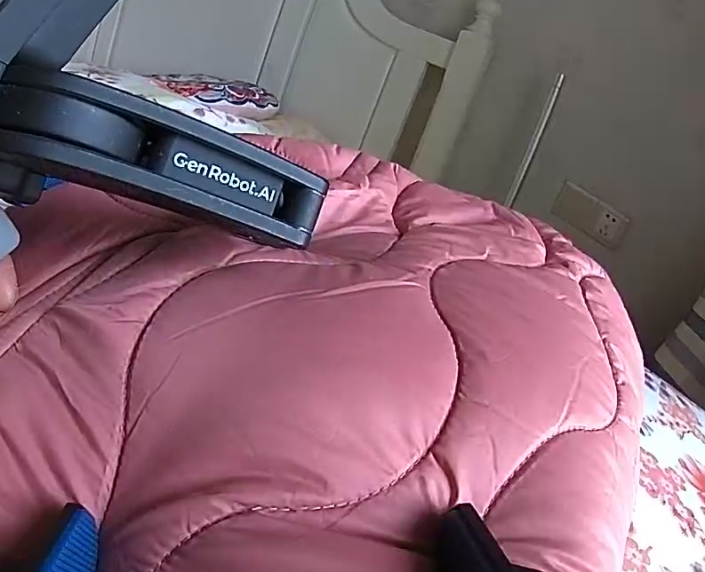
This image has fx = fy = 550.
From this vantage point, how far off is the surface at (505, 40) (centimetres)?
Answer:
114.2 cm.
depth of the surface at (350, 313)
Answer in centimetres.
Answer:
15.0 cm.
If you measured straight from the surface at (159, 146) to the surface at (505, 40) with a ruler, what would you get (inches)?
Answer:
48.3 in.
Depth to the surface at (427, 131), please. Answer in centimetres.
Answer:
123.6 cm.
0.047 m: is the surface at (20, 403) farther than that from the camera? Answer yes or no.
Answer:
Yes.
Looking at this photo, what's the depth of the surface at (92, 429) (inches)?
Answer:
4.4 in.
